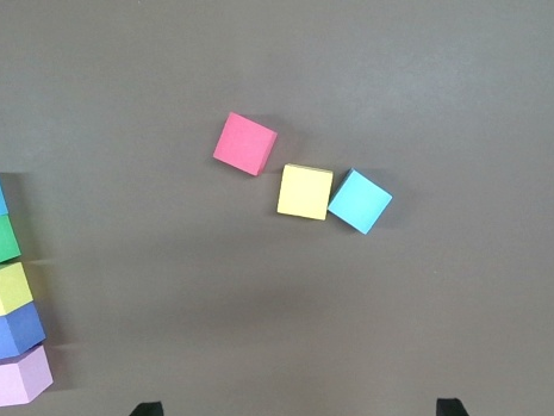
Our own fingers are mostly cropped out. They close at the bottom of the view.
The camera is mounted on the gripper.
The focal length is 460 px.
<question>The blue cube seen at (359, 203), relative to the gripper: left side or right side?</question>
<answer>right</answer>
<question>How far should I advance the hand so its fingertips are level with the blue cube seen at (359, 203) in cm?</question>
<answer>43.1</answer>
